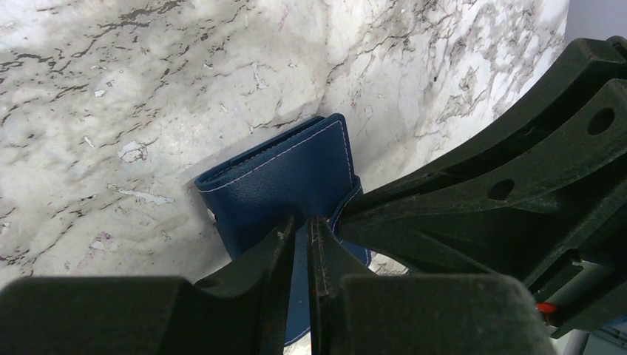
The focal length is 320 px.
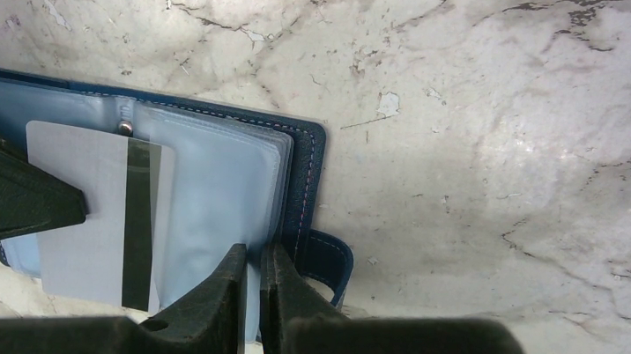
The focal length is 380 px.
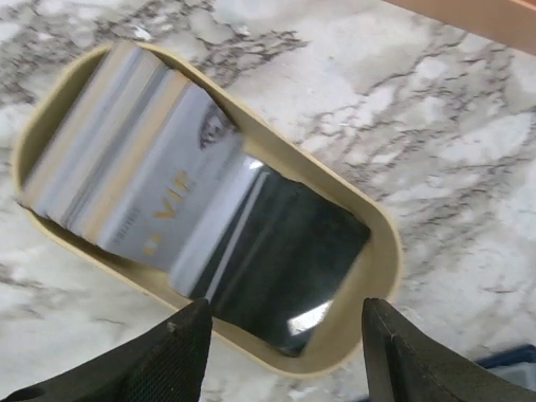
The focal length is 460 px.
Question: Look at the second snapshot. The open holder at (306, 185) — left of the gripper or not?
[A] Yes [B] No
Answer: [B] No

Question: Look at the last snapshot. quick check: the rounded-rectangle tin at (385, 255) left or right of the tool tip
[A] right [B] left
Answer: [A] right

